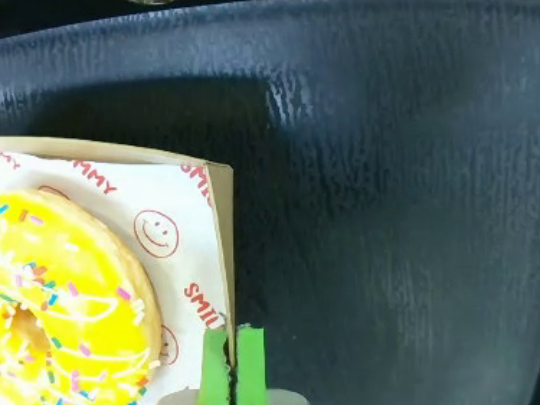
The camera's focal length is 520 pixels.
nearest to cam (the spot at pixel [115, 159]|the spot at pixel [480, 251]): The spot at pixel [115, 159].
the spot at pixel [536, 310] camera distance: 20.4 centimetres.
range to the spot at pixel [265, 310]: 21.5 centimetres.
